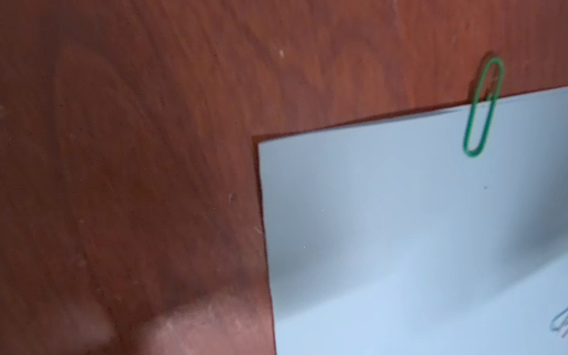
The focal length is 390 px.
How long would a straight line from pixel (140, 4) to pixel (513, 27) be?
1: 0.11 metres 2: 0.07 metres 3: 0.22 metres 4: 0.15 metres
1
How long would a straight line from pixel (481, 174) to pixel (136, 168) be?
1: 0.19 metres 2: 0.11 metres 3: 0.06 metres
2
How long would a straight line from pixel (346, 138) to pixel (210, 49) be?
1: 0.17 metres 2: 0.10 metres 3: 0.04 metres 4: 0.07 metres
3
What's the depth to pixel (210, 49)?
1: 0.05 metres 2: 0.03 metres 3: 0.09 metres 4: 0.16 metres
3
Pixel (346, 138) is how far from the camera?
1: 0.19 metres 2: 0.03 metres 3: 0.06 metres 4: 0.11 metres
4
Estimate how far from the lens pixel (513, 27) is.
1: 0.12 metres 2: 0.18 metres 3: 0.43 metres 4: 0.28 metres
1
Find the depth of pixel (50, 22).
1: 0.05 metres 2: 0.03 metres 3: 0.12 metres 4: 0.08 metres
4
